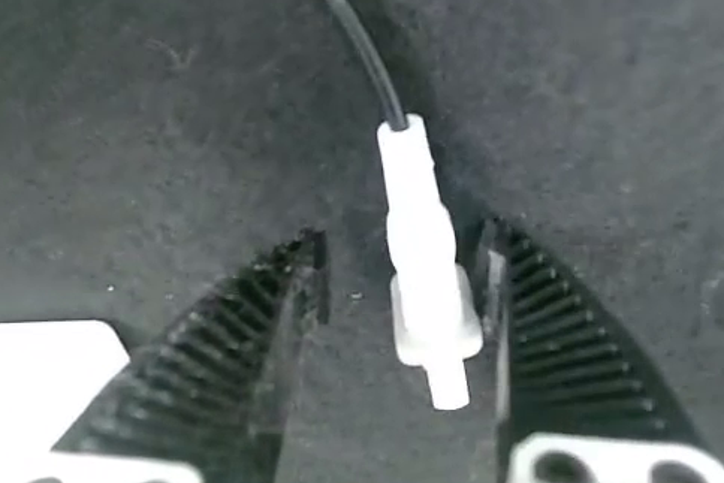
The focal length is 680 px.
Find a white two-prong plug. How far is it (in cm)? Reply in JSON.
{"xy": [428, 262], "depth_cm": 11.4}
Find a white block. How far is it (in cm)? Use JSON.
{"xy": [9, 367], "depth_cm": 16.3}
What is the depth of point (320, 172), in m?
0.121
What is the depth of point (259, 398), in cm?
9.3
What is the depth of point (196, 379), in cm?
9.3
